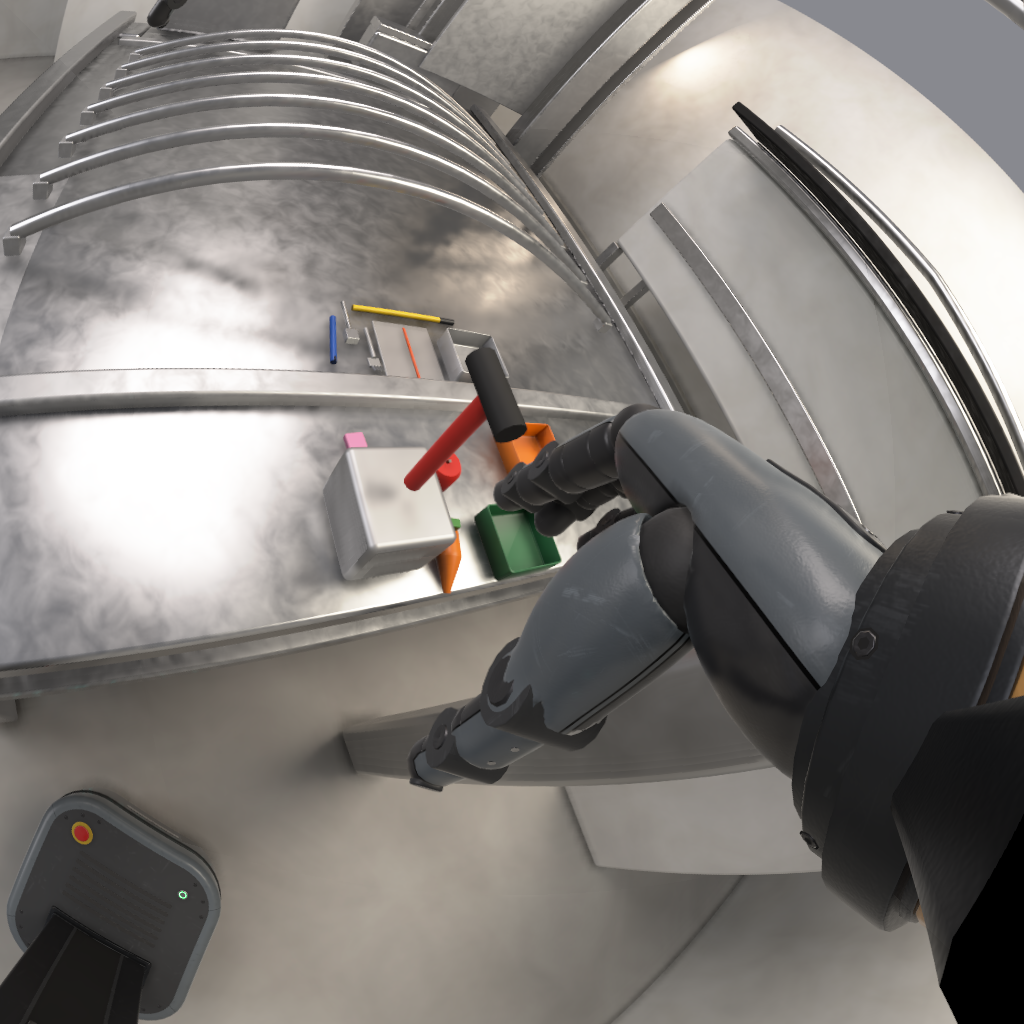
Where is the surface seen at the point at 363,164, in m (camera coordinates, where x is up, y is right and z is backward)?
(1.115, -0.476, -1.239)

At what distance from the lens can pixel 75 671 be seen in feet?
2.23

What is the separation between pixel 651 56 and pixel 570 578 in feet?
9.86

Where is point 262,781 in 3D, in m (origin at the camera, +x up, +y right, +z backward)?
(-0.694, -0.642, -1.009)

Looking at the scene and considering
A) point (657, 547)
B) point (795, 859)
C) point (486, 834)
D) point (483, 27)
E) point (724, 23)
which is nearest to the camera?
point (657, 547)

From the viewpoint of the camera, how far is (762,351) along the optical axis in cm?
176.0

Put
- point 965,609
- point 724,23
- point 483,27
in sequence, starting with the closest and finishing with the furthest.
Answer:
point 965,609, point 483,27, point 724,23

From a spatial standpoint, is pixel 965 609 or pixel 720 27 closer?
pixel 965 609

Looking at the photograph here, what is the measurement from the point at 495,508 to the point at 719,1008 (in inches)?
75.96

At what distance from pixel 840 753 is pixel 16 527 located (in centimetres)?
78.2

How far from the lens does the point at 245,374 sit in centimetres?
69.2

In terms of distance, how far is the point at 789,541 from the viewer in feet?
0.21

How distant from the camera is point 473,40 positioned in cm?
163.6

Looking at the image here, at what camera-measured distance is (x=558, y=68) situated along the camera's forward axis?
190.9cm

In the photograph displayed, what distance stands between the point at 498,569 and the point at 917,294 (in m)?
1.54

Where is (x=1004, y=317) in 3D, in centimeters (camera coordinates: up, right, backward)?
(94.5, 239.4, -135.7)

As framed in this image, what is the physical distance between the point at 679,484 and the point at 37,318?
98.0cm

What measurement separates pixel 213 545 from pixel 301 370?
13.55 inches

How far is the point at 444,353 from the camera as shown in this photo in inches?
40.25

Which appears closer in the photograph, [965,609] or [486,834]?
[965,609]

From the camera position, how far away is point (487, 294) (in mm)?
1266

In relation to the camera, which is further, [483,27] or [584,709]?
[483,27]

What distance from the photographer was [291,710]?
1146 mm
